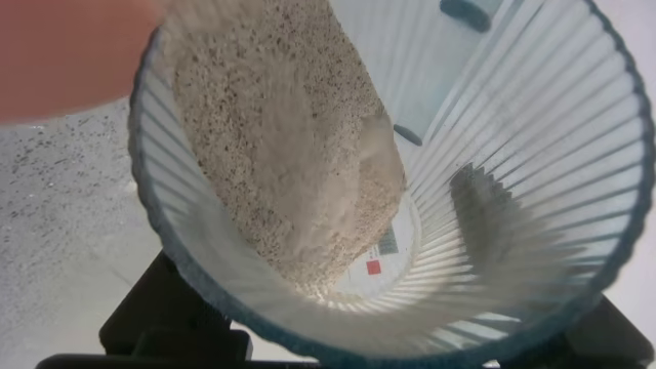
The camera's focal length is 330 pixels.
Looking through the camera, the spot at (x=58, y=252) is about 27.7 centimetres away.
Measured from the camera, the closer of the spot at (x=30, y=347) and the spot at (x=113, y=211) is the spot at (x=113, y=211).
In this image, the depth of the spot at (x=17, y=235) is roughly 21.9 centimetres.
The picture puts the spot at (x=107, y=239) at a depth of 33.7 centimetres.
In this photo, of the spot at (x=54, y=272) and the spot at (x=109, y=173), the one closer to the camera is the spot at (x=109, y=173).
